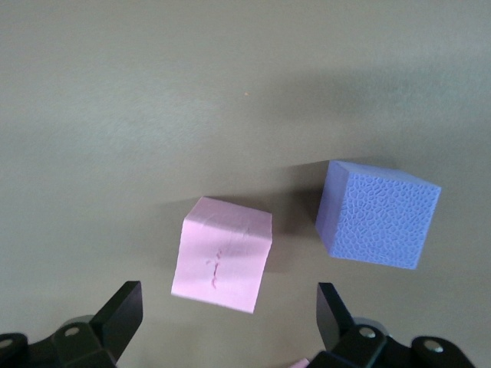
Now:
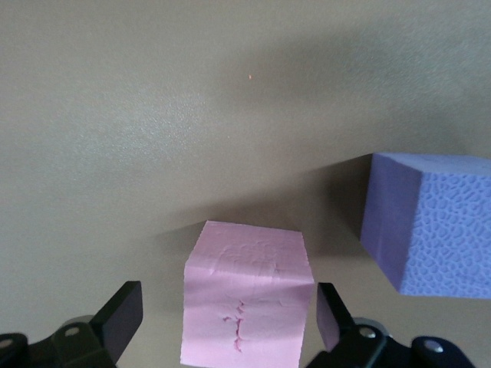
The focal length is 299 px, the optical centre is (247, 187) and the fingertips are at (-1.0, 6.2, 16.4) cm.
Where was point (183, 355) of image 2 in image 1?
[174, 286]
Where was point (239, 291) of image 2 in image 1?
[219, 242]
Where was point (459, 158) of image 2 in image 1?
[388, 170]
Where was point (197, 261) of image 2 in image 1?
[193, 218]
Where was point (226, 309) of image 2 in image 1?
[209, 255]
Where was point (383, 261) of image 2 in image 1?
[324, 236]
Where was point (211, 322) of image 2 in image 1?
[197, 264]
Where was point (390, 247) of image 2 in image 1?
[329, 225]
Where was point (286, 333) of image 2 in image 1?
[249, 276]
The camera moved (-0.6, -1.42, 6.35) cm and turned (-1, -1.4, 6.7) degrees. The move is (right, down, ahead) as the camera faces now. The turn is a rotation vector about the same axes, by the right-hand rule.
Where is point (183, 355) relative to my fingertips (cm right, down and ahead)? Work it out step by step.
Match in image 1: (174, 286)
Lens distortion: small
With the camera's turn undone = (174, 286) rotated by (1, 1.4, -6.7) degrees = (194, 287)
Shift in y = 287 - 355 = -68 px
Pixels from centre = 287 - 187 = 100 px
Depth = (focal length * move down - pixels from centre * move ahead) / shift = (299 * (-1.42) - 100 * 6.35) / (-68) = (-424.58 - 635) / (-68) = -1059.58 / (-68) = 15.6 cm
Right of the camera = (x - centre x) * depth / focal length = (183 - 247) * 15.6 / 299 = -3.3 cm
Down from the camera = (y - centre y) * depth / focal length = (355 - 187) * 15.6 / 299 = 8.8 cm
From the fingertips = (right, down, depth) - fingertips = (-3.3, 8.8, 15.6) - (-1.0, 6.2, 16.4) = (-2.3, 2.6, -0.8) cm
Would closing now pinch that exact spot? no
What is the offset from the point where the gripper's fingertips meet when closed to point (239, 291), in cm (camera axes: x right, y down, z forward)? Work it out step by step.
Match in image 1: (219, 242)
Lens distortion: small
With the camera's turn undone = (219, 242) rotated by (1, 1.4, -6.7) degrees = (233, 239)
Shift in y = 239 - 291 = -52 px
Pixels from centre = 239 - 187 = 52 px
Depth = (focal length * move down - pixels from centre * move ahead) / shift = (299 * (-1.42) - 52 * 6.35) / (-52) = (-424.58 - 330.2) / (-52) = -754.78 / (-52) = 14.5 cm
Right of the camera = (x - centre x) * depth / focal length = (239 - 247) * 14.5 / 299 = -0.4 cm
Down from the camera = (y - centre y) * depth / focal length = (291 - 187) * 14.5 / 299 = 5.0 cm
From the fingertips = (right, down, depth) - fingertips = (-0.4, 5.0, 14.5) - (-1.0, 6.2, 16.4) = (0.6, -1.2, -1.9) cm
Would closing now pinch that exact spot? maybe
